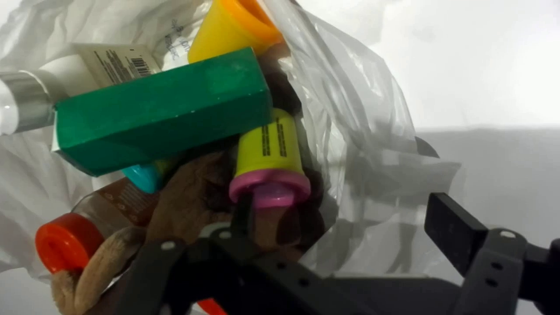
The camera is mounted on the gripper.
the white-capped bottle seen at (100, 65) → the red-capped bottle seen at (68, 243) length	11.1 cm.
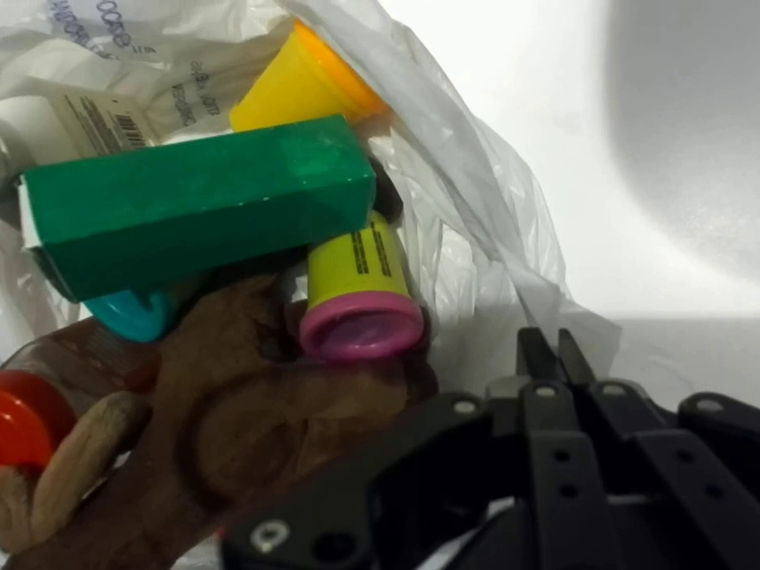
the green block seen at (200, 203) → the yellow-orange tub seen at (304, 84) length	6.5 cm.
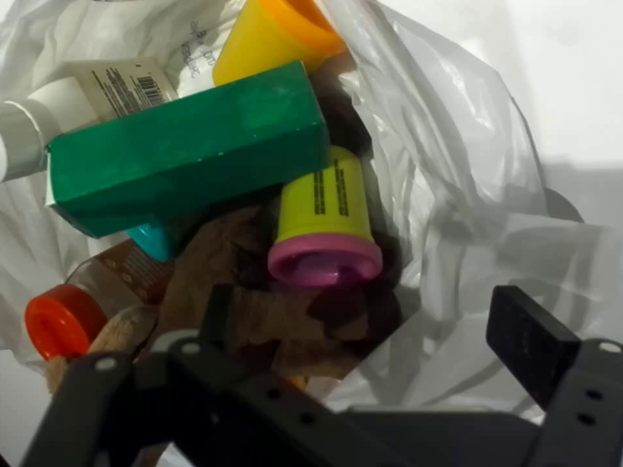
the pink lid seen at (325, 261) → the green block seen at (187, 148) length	7.8 cm.
